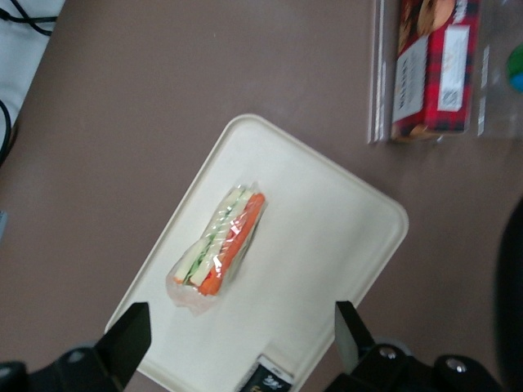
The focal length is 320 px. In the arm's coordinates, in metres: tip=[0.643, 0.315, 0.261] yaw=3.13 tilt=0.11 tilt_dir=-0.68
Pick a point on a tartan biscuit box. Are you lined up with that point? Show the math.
Tartan biscuit box: pixel (438, 28)
Going straight down, the gripper lands at: (276, 225)
Gap right in the image ≈ 0.156 m
Gap up in the image ≈ 0.194 m
Image right, in the arm's axes = (cos(yaw), sin(yaw)) = (cos(3.13), sin(3.13)) = (-1.000, 0.012)
Image up, in the arm's axes = (-sin(yaw), cos(yaw)) = (-0.012, -1.000)
Move = gap right × image right + gap up × image up = 0.156 × (-1.000, 0.012) + 0.194 × (-0.012, -1.000) = (-0.158, -0.192) m
Goal = tip + move = (0.643, 0.315) + (-0.158, -0.192) = (0.485, 0.123) m
Distance to move = √((-0.158)² + (-0.192)²) = 0.249 m
Lined up (within 0.02 m)? 0.249 ≥ 0.02, so no
